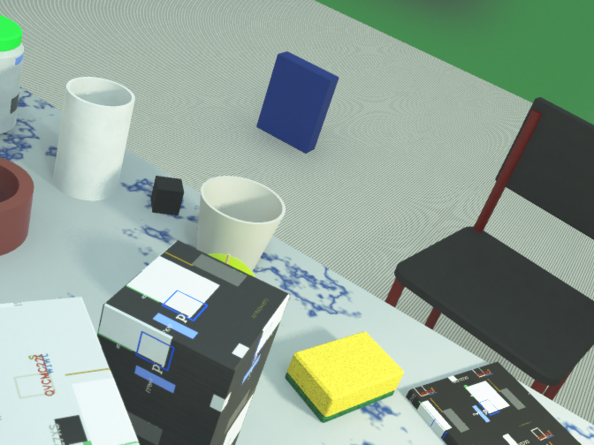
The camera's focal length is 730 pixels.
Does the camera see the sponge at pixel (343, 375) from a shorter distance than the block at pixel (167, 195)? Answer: Yep
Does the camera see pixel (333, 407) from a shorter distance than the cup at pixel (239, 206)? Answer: Yep
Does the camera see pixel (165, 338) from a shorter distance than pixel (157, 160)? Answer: Yep
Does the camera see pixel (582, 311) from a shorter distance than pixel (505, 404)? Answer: Nope
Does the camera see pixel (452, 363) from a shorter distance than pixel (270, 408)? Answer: Nope
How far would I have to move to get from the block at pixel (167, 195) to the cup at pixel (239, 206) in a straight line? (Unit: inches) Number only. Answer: 3.2
